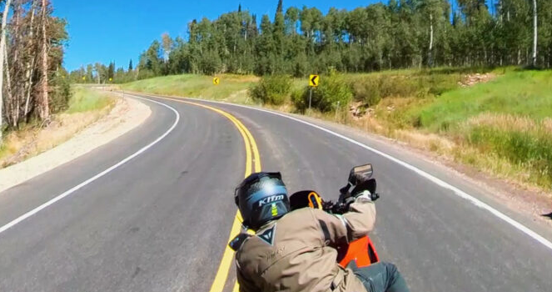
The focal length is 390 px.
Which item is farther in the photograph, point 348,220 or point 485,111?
point 485,111

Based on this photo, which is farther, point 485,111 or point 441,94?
point 441,94

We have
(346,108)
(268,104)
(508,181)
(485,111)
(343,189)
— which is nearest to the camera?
(343,189)

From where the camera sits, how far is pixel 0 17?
2788 cm

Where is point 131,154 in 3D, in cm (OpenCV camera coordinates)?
(-491, 31, 1298)

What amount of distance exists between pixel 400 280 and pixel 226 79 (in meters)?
77.6

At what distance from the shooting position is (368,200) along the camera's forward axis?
110 inches

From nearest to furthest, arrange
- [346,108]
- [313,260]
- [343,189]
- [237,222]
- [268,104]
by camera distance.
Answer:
[313,260], [343,189], [237,222], [346,108], [268,104]

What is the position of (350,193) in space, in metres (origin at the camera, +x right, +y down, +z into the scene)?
(0.59, 0.38, 3.18)

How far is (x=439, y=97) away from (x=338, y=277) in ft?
113

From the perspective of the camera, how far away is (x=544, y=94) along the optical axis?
28.2m

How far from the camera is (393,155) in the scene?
38.3ft

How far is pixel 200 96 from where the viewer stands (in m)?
62.2

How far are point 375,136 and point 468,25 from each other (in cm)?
6415

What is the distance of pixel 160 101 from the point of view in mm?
47825

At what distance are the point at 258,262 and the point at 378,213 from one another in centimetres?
450

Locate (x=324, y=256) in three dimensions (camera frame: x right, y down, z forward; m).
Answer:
(0.27, 0.63, 2.23)

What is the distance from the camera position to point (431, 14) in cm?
6523

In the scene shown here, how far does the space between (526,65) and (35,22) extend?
4839 centimetres

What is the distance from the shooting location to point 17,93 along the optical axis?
34.7 meters

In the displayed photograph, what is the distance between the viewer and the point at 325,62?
3164 inches

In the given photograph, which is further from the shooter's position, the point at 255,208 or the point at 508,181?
the point at 508,181

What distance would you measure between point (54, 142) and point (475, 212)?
17.4 meters
